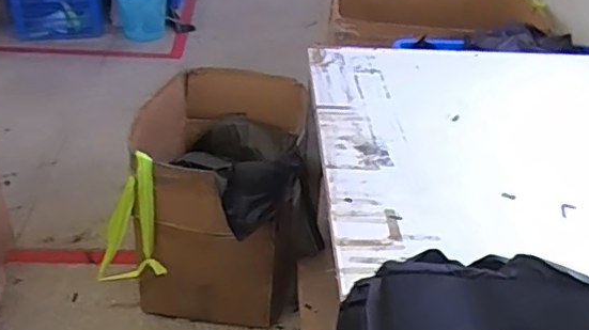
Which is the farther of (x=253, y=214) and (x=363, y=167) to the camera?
(x=253, y=214)

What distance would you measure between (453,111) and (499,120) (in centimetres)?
8.1

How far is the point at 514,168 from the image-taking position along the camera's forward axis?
38.26 inches

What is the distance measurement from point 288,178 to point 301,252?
1.146 ft

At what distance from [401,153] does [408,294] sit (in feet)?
1.323

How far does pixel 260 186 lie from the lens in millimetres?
1327

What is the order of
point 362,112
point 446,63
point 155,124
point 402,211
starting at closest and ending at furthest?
point 402,211 < point 362,112 < point 446,63 < point 155,124

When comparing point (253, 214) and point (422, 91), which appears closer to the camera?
point (422, 91)

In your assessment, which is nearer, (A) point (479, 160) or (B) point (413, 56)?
(A) point (479, 160)

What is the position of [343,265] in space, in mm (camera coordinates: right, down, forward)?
(62, 128, 785)

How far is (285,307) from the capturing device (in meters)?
1.655

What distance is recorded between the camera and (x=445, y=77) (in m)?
1.226

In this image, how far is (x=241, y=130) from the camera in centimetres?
175.6

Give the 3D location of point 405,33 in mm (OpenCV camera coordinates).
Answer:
(318, -377, 1776)

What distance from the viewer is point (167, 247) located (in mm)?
1467

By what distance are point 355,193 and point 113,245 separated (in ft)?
2.642

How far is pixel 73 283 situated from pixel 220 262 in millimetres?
495

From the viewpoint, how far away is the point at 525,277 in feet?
2.201

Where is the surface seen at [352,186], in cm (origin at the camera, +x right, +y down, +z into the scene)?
(8.6, 3.2, 92.5)

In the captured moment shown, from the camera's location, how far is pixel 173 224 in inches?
55.87

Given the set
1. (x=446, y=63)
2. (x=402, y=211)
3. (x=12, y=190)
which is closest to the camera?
(x=402, y=211)

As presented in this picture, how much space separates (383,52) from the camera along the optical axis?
1.306 metres

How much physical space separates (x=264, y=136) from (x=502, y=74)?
0.726 metres
